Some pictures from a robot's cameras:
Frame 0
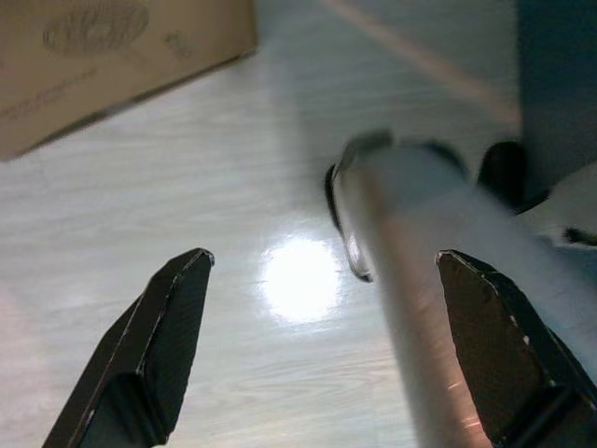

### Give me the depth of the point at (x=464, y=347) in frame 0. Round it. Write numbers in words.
Four inches

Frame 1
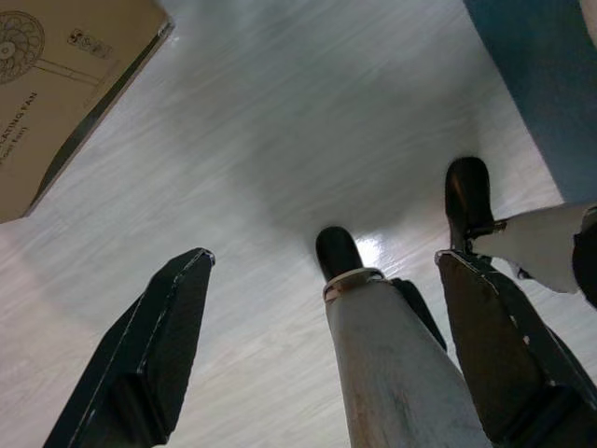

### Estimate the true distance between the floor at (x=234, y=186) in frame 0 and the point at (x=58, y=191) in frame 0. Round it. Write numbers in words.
Eleven inches

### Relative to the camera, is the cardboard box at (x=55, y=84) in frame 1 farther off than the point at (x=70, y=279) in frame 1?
No

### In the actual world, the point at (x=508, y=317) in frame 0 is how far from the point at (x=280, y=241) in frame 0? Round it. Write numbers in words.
Twenty-two inches

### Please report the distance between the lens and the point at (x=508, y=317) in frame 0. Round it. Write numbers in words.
Three inches

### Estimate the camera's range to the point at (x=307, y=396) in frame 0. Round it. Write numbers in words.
Twenty-six inches

